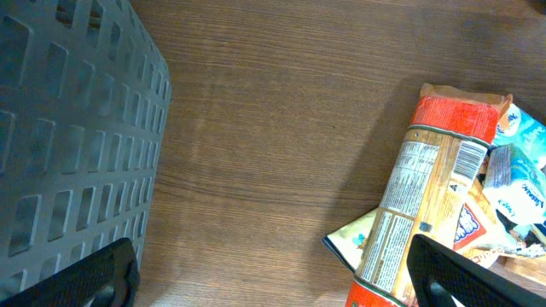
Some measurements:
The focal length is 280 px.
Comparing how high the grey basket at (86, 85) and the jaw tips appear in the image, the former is higher.
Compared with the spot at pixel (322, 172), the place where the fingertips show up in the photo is lower.
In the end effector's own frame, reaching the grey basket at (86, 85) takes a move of 11 cm to the left, 4 cm up and 9 cm forward.
